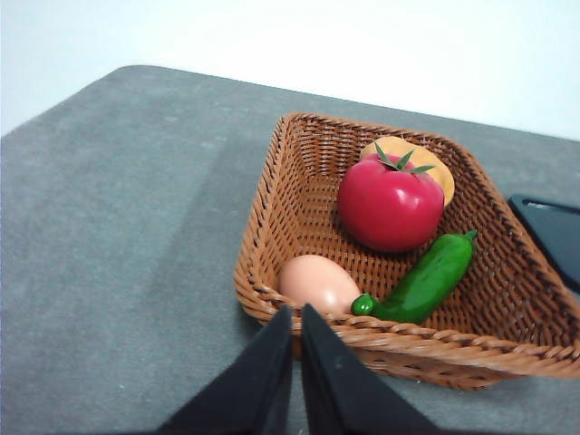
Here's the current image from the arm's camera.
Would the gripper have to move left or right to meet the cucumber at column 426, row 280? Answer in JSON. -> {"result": "right"}
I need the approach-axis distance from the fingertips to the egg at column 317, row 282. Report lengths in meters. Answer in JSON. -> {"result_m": 0.11}
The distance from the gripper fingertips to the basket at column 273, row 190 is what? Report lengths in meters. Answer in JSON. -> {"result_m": 0.17}
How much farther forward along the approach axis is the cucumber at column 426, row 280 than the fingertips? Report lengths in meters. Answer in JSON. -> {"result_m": 0.14}
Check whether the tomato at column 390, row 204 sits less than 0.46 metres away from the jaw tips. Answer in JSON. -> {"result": true}
